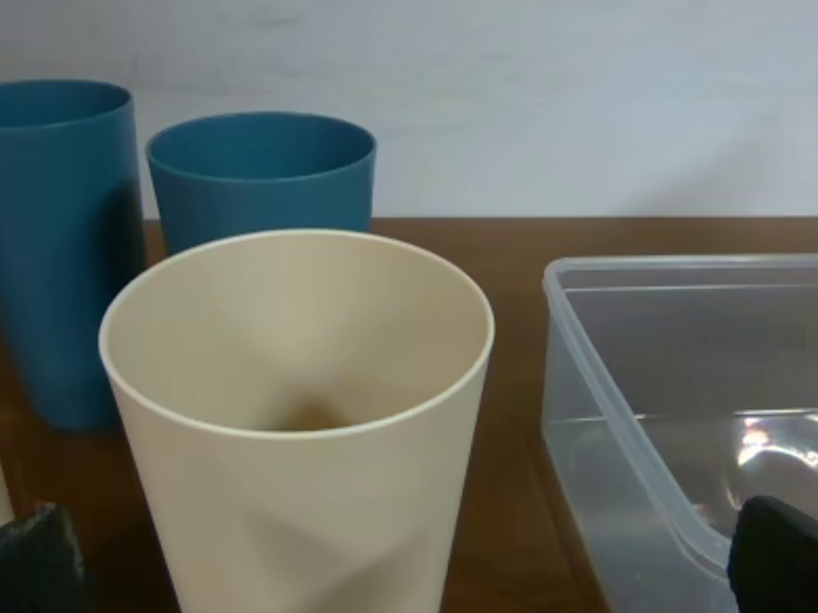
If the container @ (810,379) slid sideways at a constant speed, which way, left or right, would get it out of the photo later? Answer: left
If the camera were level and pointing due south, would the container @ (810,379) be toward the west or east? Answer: west
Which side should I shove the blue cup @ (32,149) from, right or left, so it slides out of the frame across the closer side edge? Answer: right
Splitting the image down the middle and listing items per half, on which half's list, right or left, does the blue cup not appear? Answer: right
